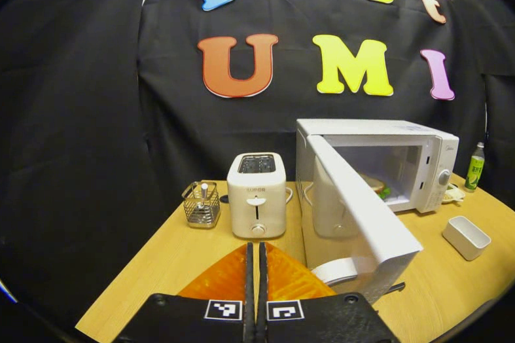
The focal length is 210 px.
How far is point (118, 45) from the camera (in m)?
0.514
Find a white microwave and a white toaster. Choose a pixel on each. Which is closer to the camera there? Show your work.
White microwave: at (392, 155), depth: about 53.6 cm
White toaster: at (256, 178), depth: about 39.1 cm
Depths: 39.1 < 53.6
Closer: white toaster
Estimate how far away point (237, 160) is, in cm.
50.6
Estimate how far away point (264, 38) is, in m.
0.689
